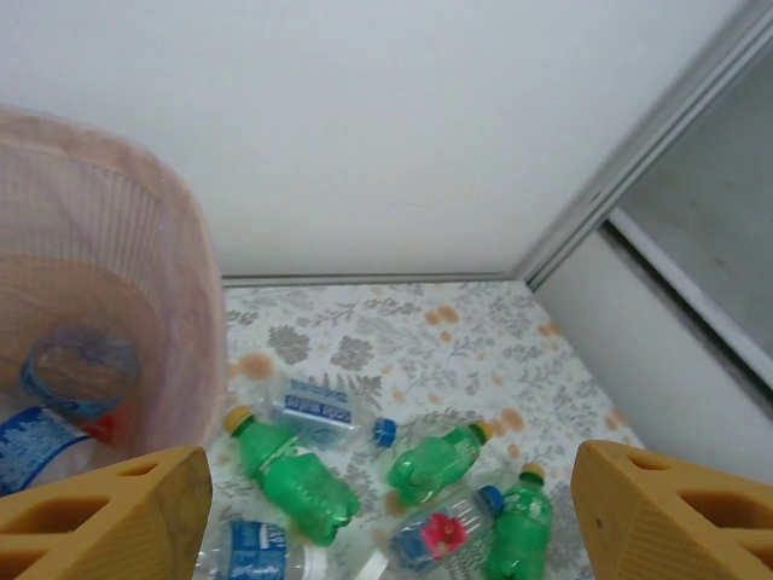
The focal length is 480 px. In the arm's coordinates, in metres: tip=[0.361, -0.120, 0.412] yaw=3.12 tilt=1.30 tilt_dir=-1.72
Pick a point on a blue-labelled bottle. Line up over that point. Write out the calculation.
Blue-labelled bottle: at (30, 446)
Where the gripper would land: below the image
Error right in the image ≈ -0.131 m
Error up in the image ≈ 0.109 m
Image right, in the arm's axes = (cos(yaw), sin(yaw)) = (cos(3.12), sin(3.12)) = (-1.000, 0.022)
Image up, in the arm's axes = (-sin(yaw), cos(yaw)) = (-0.022, -1.000)
Move = error right × image right + error up × image up = -0.131 × (-1.000, 0.022) + 0.109 × (-0.022, -1.000) = (0.129, -0.112) m
Goal = tip + move = (0.361, -0.120) + (0.129, -0.112) = (0.490, -0.232) m
Length of the move = √(0.129² + (-0.112)²) = 0.171 m
Lined up before the move (within 0.02 m)? 0.171 ≥ 0.02, so no
